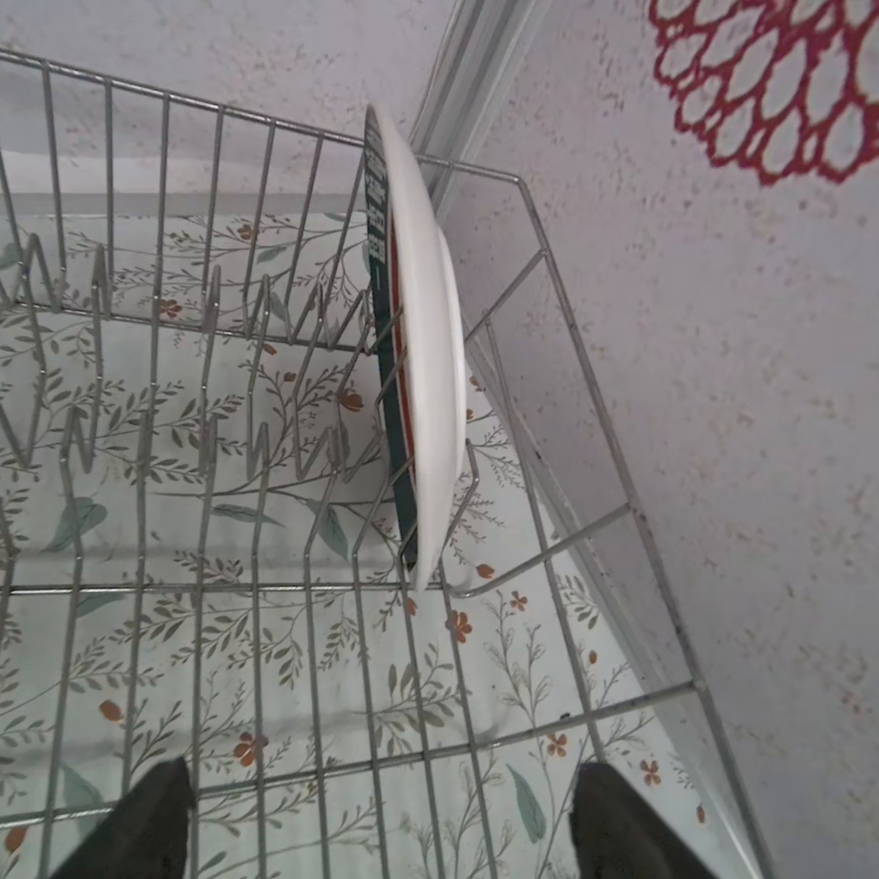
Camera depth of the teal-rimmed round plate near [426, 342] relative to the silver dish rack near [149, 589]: closer.
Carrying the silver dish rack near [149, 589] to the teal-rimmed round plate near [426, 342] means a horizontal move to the right in the frame.
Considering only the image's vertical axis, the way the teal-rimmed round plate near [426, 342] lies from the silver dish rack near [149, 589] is up.
